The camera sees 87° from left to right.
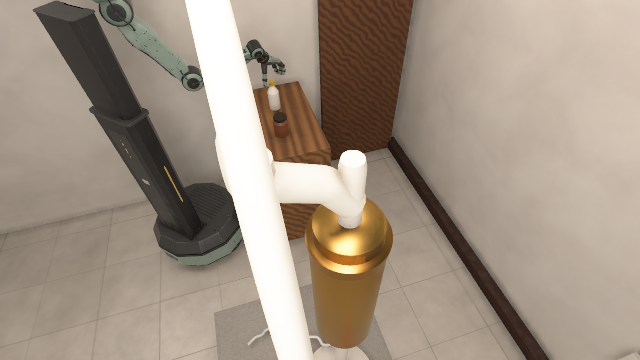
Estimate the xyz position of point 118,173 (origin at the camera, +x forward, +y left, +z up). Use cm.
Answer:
(237.7, 141.4, 4.6)

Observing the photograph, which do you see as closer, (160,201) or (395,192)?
(160,201)

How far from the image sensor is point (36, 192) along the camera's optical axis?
229.2cm

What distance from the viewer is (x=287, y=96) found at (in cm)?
215.4

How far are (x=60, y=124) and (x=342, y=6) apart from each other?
5.921 ft

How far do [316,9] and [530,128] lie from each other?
4.307 feet

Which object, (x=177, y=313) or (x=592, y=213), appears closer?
(x=592, y=213)

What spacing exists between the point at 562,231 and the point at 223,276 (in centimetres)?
186.0

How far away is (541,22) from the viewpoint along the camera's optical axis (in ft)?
4.38

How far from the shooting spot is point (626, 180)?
1.17m

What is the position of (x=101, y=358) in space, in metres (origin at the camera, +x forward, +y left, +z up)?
(1.868, 1.205, -0.985)

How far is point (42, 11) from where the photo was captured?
118.7cm

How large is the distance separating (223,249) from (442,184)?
153.2 cm

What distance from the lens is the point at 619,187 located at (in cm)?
119.7

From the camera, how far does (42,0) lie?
1578 mm

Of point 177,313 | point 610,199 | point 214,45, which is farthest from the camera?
point 177,313

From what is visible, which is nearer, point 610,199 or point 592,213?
point 610,199

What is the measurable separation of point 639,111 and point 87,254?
2.98 metres

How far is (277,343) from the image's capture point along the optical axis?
24.7 cm

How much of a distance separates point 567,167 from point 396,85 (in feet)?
4.47

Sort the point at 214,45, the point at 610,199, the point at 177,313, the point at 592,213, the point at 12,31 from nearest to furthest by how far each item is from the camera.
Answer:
the point at 214,45
the point at 610,199
the point at 592,213
the point at 12,31
the point at 177,313

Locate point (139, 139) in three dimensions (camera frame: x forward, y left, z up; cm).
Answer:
(150.6, 80.2, 18.0)

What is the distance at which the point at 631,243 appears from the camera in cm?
120.2
